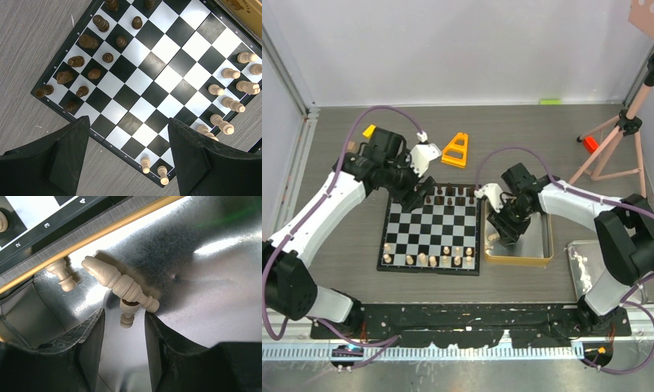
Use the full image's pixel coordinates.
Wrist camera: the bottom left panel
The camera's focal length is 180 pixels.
### Distance of the pawn at x=61, y=274 from the lens?
0.137 m.

### I want to know how far point x=128, y=208 is from the pawn at x=61, y=274.
0.070 m.

### Is point x=128, y=208 further back in the scene than point x=187, y=328?
No.

### Point x=227, y=298 — depth?
0.134 m.

### I'd like to know which is nearer the camera: point x=81, y=237 or point x=163, y=298.
Point x=81, y=237.

### depth from camera for point x=56, y=292
0.161 m.

